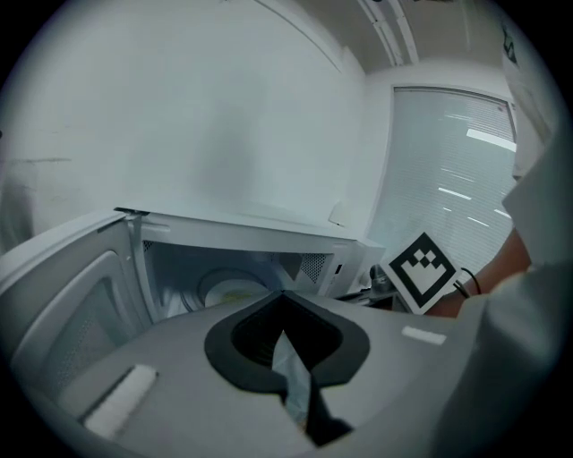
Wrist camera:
Q1. How far is the surface at 226,190 from the surface at 337,274? Round it. Reply in plain English.
A1. I'd say 21 inches.

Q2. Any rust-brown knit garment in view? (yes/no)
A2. no

Q3. In this picture, how far from the camera is the plate? Round it. Reply in plain English.
A3. Around 11 inches.

